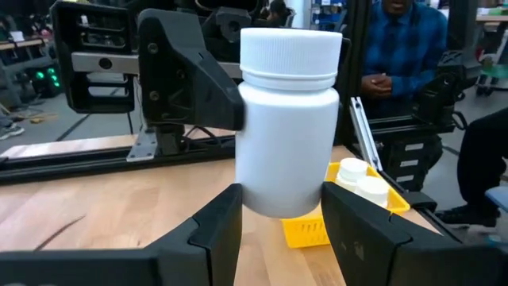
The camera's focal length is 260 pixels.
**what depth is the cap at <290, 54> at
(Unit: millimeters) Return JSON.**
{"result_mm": 82}

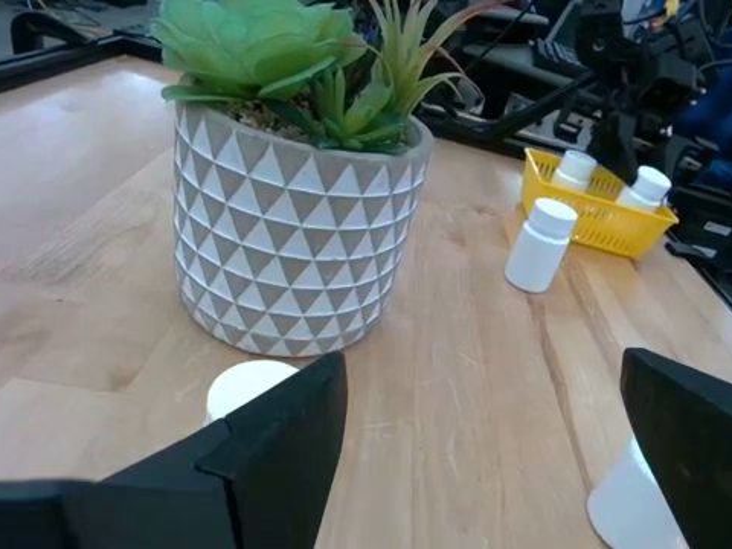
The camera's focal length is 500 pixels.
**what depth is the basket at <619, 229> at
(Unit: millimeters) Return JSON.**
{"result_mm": 502}

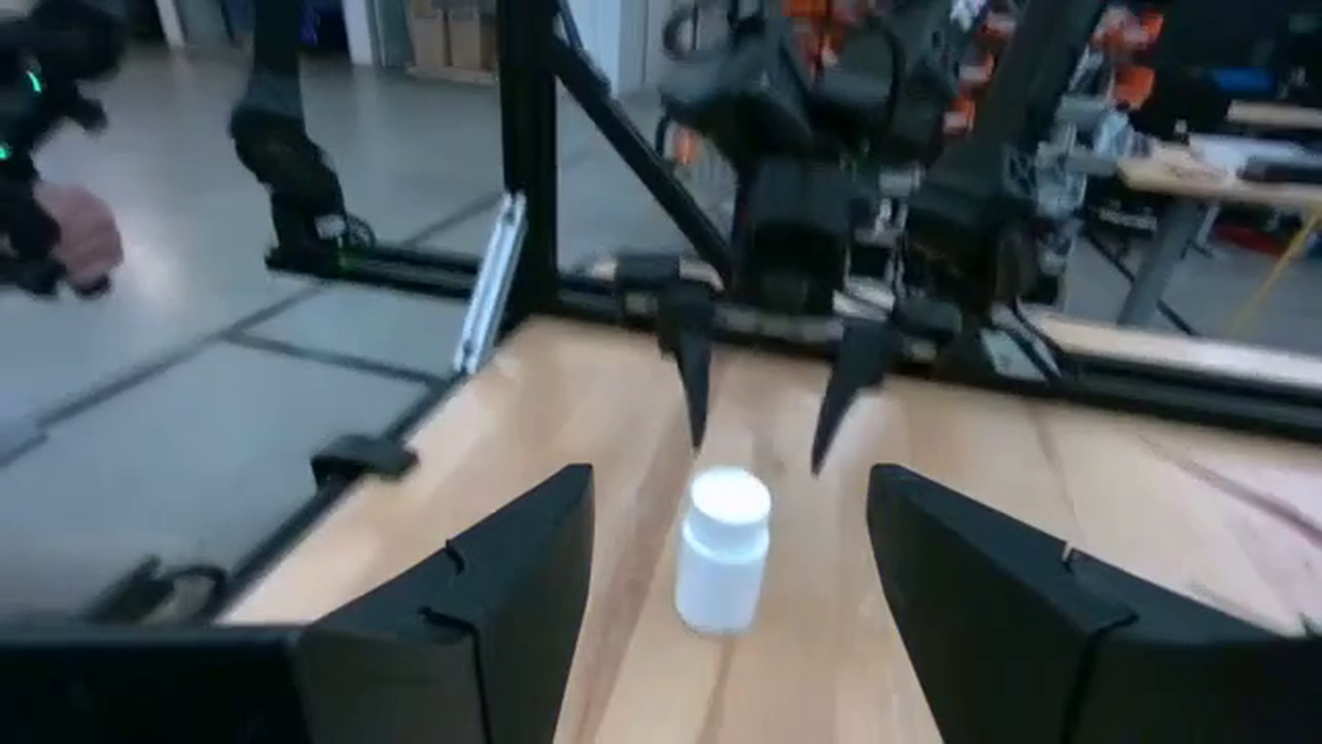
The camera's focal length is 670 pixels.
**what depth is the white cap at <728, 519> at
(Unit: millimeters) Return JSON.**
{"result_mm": 286}

